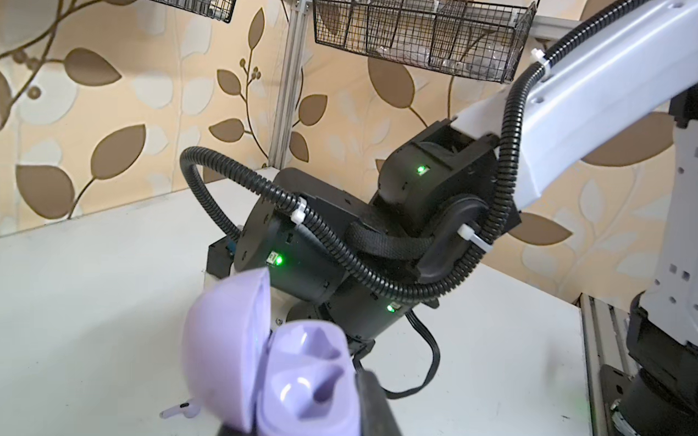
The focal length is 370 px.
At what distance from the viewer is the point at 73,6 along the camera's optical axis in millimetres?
451

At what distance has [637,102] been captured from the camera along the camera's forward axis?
0.242m

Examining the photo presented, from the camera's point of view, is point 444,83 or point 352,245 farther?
point 444,83

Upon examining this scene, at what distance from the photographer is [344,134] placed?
2.950ft

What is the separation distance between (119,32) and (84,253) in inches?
12.59

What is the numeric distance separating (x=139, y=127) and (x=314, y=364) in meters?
0.669

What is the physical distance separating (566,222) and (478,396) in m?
0.418

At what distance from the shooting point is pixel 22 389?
1.013 feet

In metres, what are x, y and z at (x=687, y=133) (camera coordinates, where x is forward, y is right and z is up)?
(0.326, 0.272, 0.066)

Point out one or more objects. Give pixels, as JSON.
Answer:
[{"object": "lilac case", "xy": [280, 367]}]

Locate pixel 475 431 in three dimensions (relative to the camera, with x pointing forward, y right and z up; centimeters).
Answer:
(41.3, 12.5, -20.1)

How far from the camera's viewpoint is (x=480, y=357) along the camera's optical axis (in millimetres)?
514

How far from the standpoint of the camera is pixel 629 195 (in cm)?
68.0

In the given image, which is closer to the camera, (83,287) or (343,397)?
(343,397)

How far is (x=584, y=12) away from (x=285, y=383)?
0.769 metres

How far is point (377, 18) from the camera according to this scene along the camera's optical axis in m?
0.749

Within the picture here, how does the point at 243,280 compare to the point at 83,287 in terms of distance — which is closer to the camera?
the point at 243,280

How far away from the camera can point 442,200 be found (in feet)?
0.748
